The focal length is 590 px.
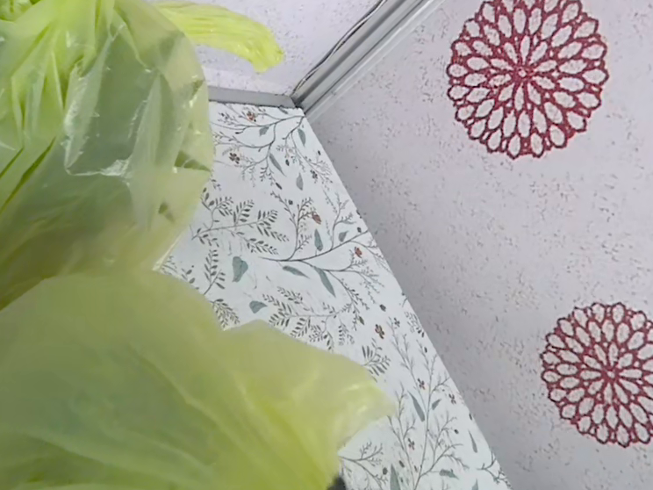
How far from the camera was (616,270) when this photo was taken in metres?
0.71

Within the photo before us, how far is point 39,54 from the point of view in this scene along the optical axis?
0.22 metres

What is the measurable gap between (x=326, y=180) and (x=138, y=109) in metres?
0.52

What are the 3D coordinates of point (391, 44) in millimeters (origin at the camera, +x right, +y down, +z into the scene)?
(94, -270, 815)

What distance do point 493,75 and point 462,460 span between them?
1.480 feet

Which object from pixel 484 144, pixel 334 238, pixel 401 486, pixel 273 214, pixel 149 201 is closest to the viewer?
pixel 149 201

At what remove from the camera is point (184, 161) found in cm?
28.9

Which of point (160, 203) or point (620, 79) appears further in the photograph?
point (620, 79)

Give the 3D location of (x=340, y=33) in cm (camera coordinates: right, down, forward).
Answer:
(2.1, -27.8, 80.1)

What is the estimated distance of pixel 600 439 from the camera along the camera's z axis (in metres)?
0.76

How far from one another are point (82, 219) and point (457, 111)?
62.6cm

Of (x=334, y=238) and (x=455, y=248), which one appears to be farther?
(x=455, y=248)

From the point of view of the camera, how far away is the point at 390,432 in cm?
60.6

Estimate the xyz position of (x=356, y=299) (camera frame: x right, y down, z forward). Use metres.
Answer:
(0.036, 0.055, 0.680)

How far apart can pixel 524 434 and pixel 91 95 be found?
2.452 ft

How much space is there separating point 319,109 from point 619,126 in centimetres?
41.5

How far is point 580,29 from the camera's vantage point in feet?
2.26

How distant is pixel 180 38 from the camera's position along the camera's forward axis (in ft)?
0.87

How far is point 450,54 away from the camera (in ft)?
2.56

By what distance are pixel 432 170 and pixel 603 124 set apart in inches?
9.26

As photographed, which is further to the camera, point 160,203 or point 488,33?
point 488,33

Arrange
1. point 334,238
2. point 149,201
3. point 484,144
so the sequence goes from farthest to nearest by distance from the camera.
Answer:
point 484,144, point 334,238, point 149,201

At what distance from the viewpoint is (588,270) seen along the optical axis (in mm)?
734
